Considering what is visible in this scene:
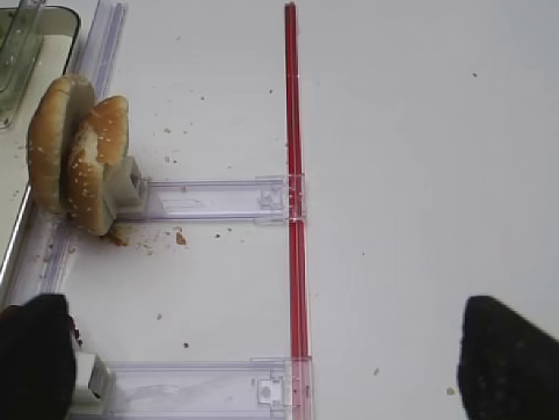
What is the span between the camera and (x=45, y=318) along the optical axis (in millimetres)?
105

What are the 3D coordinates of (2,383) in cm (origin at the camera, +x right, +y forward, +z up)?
(-4.4, 9.2, -2.8)

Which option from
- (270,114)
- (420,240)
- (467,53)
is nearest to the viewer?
(420,240)

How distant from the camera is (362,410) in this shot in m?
0.329

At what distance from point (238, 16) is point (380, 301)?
30.8 cm

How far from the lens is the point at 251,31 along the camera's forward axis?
516mm

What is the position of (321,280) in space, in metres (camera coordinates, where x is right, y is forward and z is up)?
(0.028, 0.374, -0.046)

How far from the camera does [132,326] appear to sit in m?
0.357

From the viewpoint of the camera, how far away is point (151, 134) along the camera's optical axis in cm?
44.7

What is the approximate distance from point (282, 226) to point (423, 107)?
6.35 inches

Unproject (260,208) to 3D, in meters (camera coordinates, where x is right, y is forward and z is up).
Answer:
(-0.014, 0.406, 0.001)

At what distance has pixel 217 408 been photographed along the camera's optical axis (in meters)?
0.329

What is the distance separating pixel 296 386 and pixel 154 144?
216mm

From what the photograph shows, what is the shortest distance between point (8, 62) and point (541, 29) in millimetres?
459

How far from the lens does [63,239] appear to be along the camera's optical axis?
1.290 feet

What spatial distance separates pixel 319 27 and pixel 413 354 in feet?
1.016

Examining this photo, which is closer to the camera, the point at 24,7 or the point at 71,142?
the point at 71,142

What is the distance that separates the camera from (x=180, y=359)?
0.345m

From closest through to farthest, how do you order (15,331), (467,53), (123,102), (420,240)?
(15,331)
(123,102)
(420,240)
(467,53)

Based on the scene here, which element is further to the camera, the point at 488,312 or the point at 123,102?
the point at 123,102

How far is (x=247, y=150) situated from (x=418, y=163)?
0.130m

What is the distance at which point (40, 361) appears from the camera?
0.104 m

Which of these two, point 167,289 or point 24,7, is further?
point 24,7
